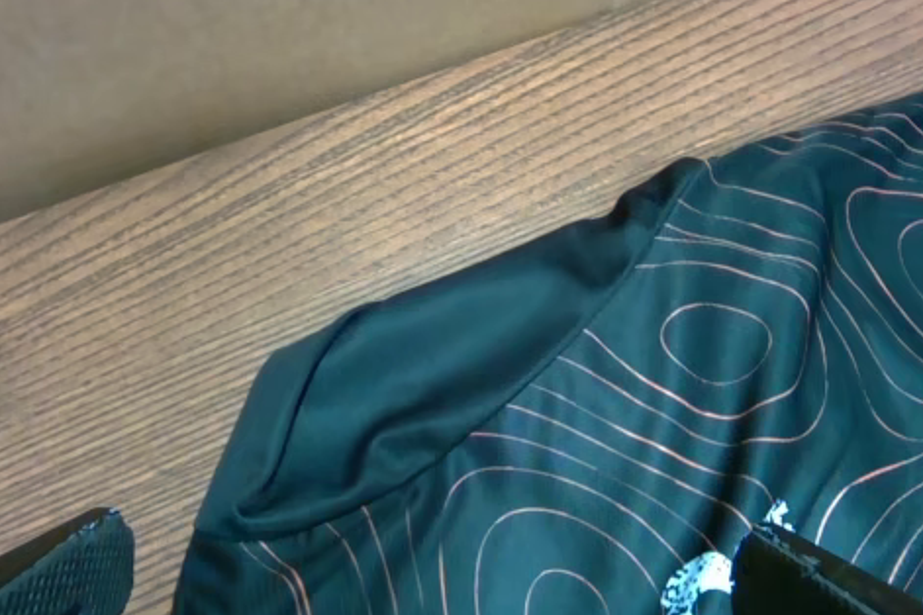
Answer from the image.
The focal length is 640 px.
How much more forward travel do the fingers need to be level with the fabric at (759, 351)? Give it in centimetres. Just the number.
10.8
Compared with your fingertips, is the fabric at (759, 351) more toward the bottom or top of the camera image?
top
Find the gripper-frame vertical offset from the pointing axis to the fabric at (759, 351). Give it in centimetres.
2.7 down
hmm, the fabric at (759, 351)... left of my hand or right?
right
